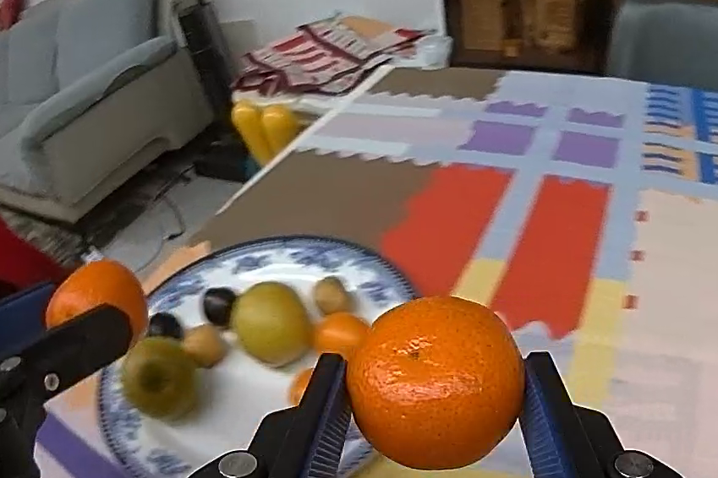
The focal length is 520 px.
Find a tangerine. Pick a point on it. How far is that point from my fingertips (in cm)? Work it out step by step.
Where the fingertips would meet: pixel (439, 371), depth ≈ 12.9 cm
Tangerine: pixel (437, 371), depth ≈ 10.0 cm
Ahead = object depth - fingertip depth = 10.0 - 12.9 = -2.9 cm
Right of the fingertips ≈ -0.1 cm
Down from the fingertips ≈ -0.8 cm
Straight-line distance = sqrt(ahead^2 + right^2 + down^2) = sqrt((-2.9)^2 + (-0.1)^2 + (-0.8)^2) = 3.0 cm
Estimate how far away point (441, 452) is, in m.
0.100
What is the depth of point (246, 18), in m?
1.830
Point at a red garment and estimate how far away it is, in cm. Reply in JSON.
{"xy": [1, 260], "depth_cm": 39.0}
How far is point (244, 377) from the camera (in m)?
0.290
